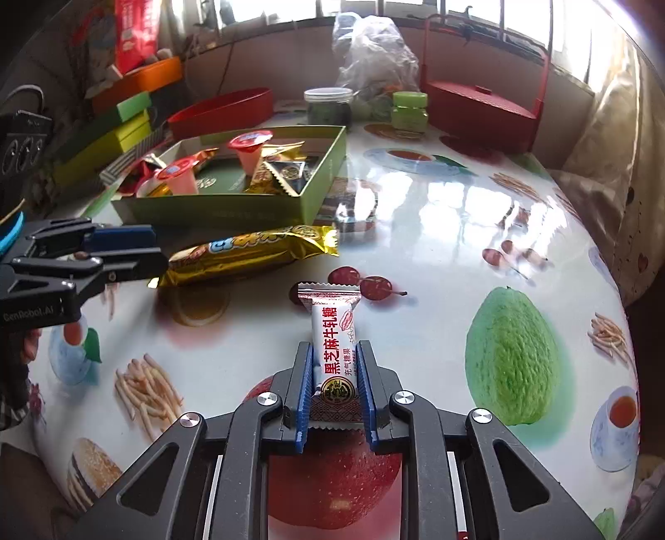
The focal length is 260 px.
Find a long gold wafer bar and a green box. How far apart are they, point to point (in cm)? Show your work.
Long gold wafer bar: pixel (248, 253), depth ≈ 15.1 cm
Green box: pixel (323, 182), depth ≈ 19.8 cm
Gap in the image plane ≈ 7.8 cm
Depth gap = 19.8 - 15.1 = 4.7 cm
Distance = sqrt(gap in the image plane^2 + depth gap^2) = sqrt(7.8^2 + 4.7^2) = 9.1 cm
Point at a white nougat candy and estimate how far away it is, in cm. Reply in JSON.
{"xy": [332, 337], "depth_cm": 11.6}
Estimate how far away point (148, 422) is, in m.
0.105
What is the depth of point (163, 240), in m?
0.196
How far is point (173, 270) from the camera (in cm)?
15.0
